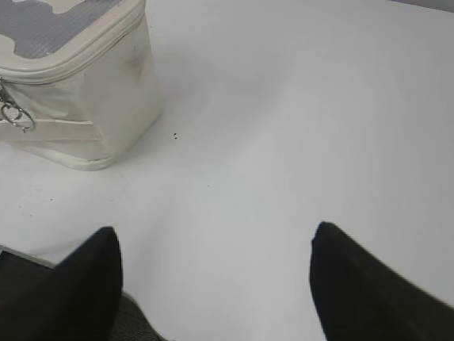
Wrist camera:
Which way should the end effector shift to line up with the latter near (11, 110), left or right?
Left
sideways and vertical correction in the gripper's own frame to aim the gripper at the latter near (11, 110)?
Left by 19.1 cm; down by 2.4 cm
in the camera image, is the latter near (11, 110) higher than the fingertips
Yes
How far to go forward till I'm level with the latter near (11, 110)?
26.9 cm
